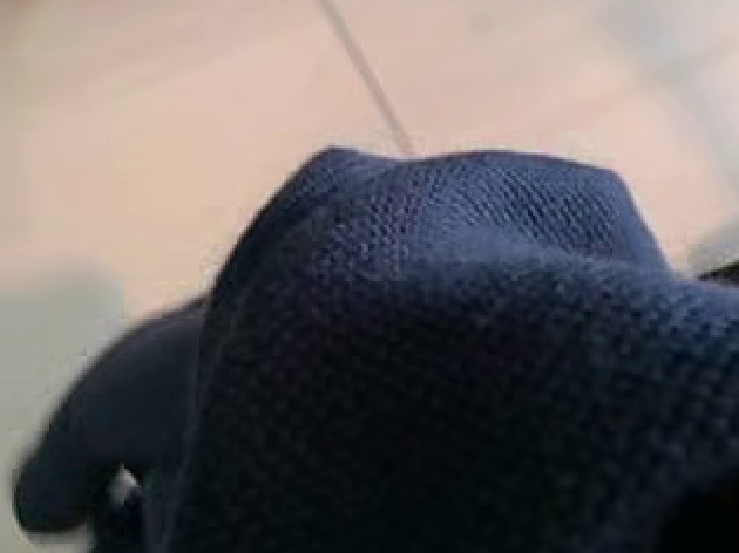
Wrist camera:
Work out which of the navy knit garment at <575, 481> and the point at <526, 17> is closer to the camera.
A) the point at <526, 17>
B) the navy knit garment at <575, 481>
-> B)
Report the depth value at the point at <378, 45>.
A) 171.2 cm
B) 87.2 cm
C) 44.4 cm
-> B)
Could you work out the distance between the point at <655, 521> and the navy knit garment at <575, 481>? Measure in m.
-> 0.007 m.
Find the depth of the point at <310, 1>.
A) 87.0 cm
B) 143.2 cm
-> A)
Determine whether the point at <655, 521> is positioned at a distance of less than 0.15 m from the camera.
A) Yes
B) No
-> A)
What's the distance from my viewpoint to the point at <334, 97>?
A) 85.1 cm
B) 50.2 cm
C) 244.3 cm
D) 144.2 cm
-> A)
